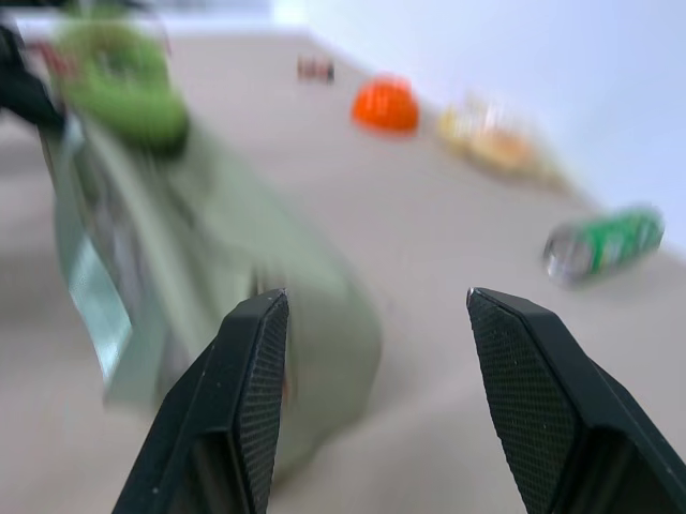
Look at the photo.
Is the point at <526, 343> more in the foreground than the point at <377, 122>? Yes.
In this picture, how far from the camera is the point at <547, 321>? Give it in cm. 7.6 centimeters.
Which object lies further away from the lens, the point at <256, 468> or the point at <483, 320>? The point at <483, 320>.
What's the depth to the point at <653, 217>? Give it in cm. 45.5 centimeters.
